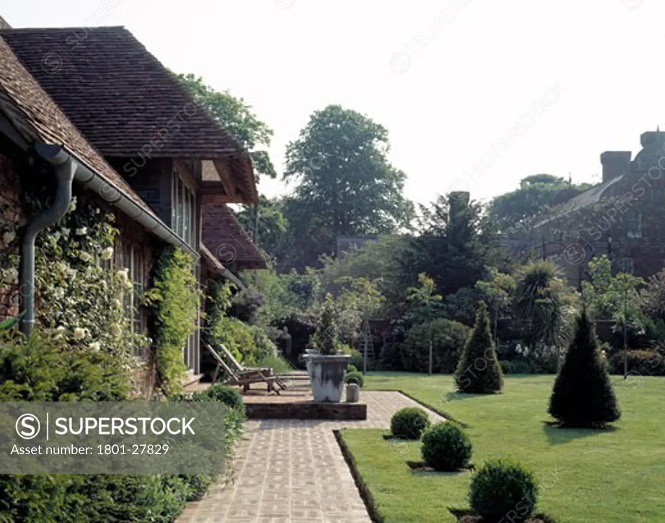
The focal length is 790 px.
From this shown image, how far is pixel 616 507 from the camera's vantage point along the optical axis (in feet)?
24.7

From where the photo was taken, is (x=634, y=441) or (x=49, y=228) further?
(x=634, y=441)

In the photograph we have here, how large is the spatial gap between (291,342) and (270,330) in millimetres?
3553

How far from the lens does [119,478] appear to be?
5293 millimetres

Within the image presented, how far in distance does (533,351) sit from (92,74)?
22.9 metres

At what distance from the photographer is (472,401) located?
18.2 meters

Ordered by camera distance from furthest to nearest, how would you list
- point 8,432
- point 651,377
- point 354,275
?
point 354,275 → point 651,377 → point 8,432

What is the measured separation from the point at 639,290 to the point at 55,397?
1567 inches

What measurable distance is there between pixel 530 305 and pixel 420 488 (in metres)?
24.6

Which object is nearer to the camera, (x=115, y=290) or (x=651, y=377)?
(x=115, y=290)

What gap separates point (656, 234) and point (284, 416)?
36224 millimetres

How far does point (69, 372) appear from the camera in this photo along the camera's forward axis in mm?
4938

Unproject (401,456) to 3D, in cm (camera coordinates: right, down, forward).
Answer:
(90, 253, 1023)

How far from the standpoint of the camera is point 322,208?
58.1 meters

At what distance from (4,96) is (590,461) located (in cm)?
817

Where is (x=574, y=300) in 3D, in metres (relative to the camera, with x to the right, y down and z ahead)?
(9.64, 1.55, 31.38)

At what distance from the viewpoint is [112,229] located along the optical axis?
8.61m

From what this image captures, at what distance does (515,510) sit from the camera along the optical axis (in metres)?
6.84

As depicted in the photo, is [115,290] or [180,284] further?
[180,284]

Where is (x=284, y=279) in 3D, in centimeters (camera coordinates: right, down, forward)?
(-265, 101, 4378)

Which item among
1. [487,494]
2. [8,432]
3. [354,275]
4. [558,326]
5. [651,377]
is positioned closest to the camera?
[8,432]

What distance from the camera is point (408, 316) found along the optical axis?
1308 inches

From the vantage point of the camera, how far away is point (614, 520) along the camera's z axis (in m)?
7.02
